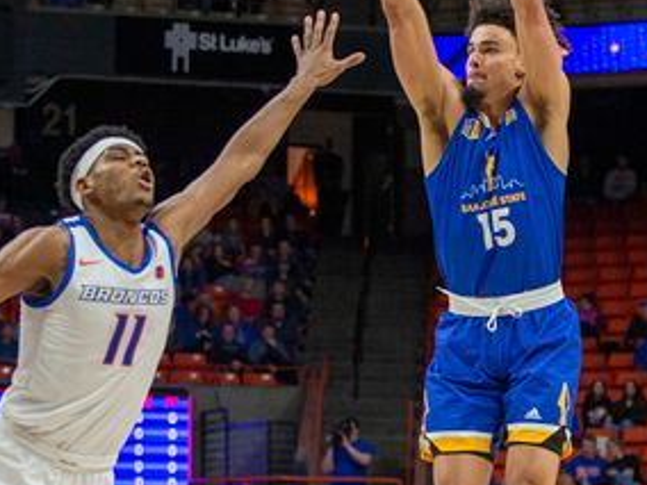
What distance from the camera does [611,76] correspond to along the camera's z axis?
32654 millimetres

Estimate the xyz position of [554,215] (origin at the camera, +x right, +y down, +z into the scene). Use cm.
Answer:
(86, -10, 959)

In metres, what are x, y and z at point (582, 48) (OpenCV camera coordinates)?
(3.29, -2.47, 32.85)

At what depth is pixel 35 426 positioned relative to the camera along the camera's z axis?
8.88 m

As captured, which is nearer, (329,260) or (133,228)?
(133,228)

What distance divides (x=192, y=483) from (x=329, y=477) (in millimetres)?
1515

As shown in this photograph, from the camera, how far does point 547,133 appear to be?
9627 millimetres

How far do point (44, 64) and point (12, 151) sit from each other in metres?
3.38

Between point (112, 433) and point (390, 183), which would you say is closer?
point (112, 433)

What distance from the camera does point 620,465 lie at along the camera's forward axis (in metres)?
28.5

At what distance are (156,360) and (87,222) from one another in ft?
1.83

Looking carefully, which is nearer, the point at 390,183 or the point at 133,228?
the point at 133,228

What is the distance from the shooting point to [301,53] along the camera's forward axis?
1028cm

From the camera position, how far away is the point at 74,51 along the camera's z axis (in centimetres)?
3227

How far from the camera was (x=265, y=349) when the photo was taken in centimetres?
3196

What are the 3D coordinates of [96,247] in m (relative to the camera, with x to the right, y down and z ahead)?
(-0.77, 0.02, 8.89)

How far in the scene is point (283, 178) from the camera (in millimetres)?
38014

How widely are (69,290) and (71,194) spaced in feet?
1.66

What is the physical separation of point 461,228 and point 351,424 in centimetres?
2035

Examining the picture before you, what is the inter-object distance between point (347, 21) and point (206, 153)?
3.71m

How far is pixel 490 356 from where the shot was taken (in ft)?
31.4
